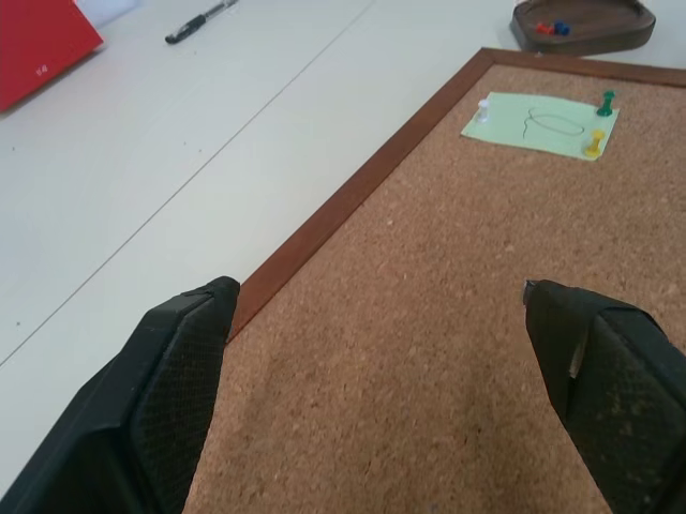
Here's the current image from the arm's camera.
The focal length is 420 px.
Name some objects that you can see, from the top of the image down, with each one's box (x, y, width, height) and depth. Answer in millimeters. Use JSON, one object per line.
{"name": "black pen", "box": [165, 0, 73, 44], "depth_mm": 489}
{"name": "blue push pin", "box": [553, 20, 17, 15], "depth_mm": 307}
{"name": "cork board", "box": [185, 50, 501, 464], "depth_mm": 162}
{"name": "green push pin", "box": [596, 91, 19, 26], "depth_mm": 235}
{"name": "green paper note", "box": [462, 92, 156, 69], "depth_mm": 236}
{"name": "white push pin", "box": [477, 100, 12, 22], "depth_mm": 254}
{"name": "yellow push pin", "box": [584, 130, 22, 27], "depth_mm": 218}

